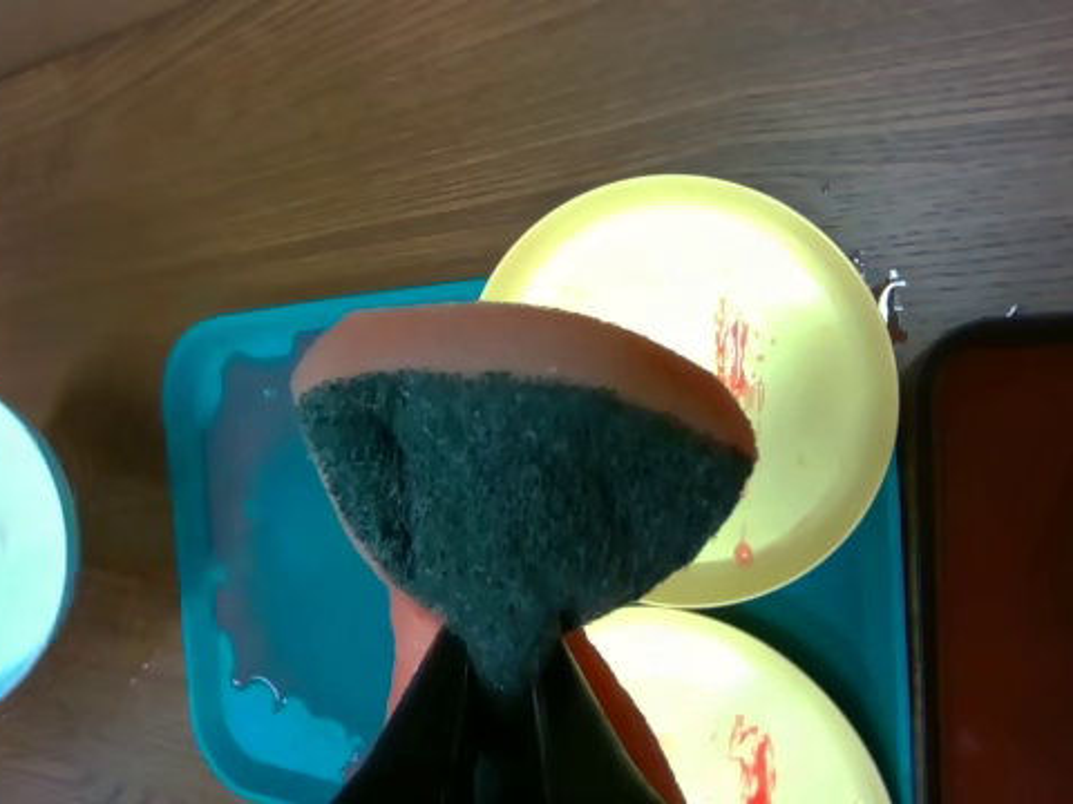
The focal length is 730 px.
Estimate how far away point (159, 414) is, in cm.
49.4
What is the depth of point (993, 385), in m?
0.28
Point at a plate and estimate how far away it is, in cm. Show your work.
Position in the image: (673, 255)
Edges: (616, 183), (819, 561)
Span in pixels = √((819 − 616)² + (561 − 183)²) = 429 px
True span ≈ 17.6 cm
Depth = focal length × true span ÷ span in pixels = 730 × 17.6 ÷ 429 = 29.9 cm
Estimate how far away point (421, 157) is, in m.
0.39
